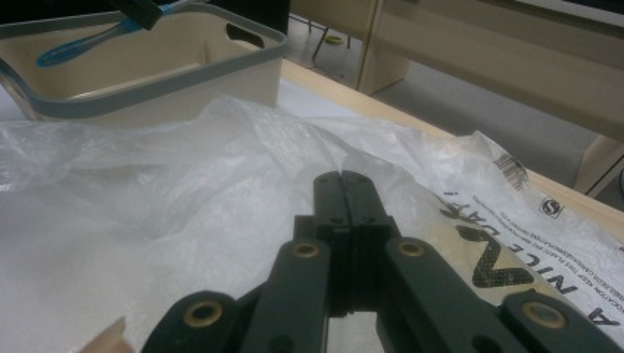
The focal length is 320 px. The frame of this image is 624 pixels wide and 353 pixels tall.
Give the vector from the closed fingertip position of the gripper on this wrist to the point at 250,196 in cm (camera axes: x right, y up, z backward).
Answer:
(-6.4, -1.1, -17.7)

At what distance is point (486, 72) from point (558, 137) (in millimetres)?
937

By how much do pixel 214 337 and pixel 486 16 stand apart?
1585mm

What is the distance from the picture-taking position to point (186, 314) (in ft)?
0.18

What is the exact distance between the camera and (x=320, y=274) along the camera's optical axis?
2.45 inches

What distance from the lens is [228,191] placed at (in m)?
0.29

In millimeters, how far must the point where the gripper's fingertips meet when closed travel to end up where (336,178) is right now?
10

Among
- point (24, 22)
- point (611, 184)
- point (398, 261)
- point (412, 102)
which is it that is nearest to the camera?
point (398, 261)

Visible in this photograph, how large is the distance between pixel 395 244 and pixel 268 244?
20.6cm

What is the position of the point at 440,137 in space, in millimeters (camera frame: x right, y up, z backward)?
(135, 41, -334)

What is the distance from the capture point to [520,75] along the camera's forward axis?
132.5 centimetres

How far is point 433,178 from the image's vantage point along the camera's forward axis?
317 millimetres

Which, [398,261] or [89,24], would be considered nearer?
[398,261]

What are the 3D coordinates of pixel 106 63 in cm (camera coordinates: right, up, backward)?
(-26.6, 14.6, -41.2)

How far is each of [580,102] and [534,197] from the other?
4.381 ft

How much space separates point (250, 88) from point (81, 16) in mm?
219

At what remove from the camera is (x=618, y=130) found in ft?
4.02

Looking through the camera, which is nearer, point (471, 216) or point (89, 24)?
point (471, 216)

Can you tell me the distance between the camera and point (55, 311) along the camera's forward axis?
20.8 cm

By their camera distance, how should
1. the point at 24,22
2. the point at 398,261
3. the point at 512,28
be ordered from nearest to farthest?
the point at 398,261 → the point at 24,22 → the point at 512,28

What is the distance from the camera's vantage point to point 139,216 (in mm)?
273

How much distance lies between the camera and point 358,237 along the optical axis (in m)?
0.08

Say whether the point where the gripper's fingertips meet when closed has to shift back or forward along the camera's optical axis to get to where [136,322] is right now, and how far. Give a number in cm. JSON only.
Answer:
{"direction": "forward", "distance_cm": 9.6}

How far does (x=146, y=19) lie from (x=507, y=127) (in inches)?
84.18

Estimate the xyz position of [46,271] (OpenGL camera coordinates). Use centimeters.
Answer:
(-19.0, -6.8, -22.8)

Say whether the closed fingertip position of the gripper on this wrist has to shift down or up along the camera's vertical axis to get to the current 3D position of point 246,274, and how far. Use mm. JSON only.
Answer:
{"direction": "down", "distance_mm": 68}

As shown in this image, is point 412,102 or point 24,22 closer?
point 24,22
